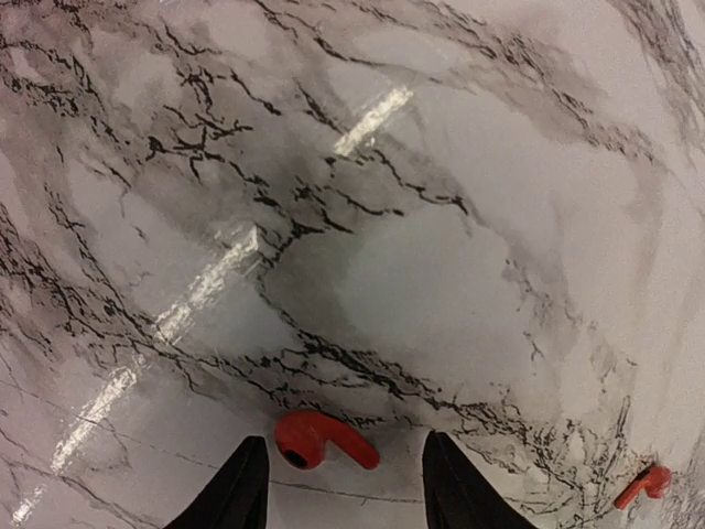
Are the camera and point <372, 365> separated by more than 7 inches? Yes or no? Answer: No
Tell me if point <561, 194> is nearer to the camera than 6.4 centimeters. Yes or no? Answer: No
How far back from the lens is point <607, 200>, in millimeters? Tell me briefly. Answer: Point <607, 200> sits 96 millimeters from the camera.
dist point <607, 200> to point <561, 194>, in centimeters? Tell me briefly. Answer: Measured in 3D, the distance from point <607, 200> to point <561, 194> is 1.9 centimeters.
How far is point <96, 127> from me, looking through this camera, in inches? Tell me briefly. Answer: Seen from the camera, point <96, 127> lies at a depth of 3.1 inches.
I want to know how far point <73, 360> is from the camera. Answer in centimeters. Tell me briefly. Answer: The estimated depth of point <73, 360> from the camera is 8.9 centimeters.
